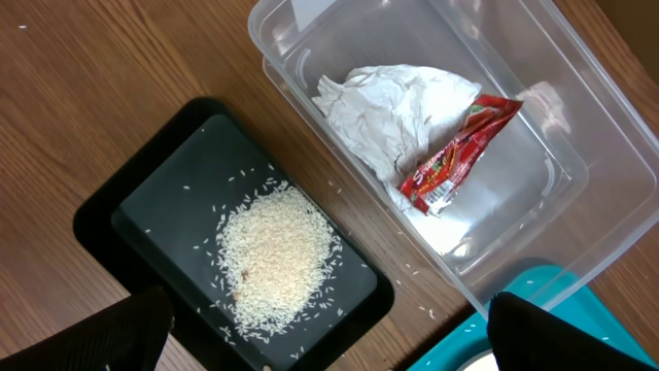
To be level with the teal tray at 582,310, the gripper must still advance 19.4 centimetres.
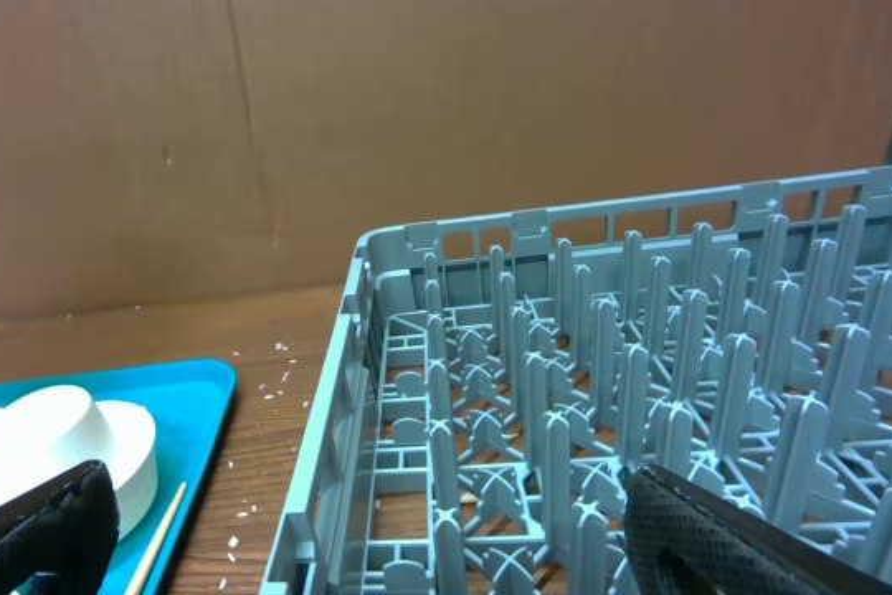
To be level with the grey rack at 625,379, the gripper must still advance 17.3 centimetres.
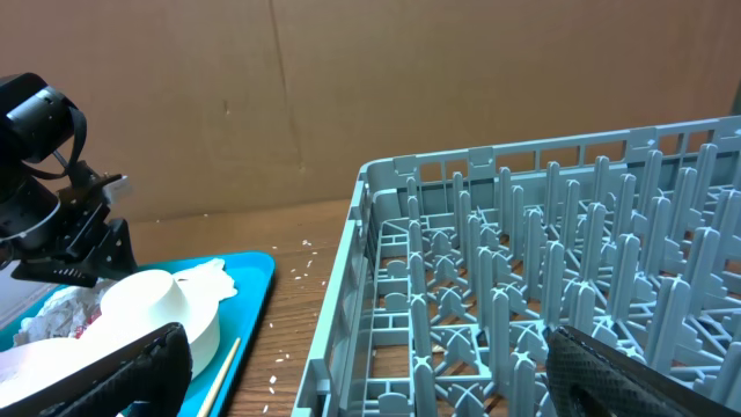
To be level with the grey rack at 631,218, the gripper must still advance 26.4 centimetres.
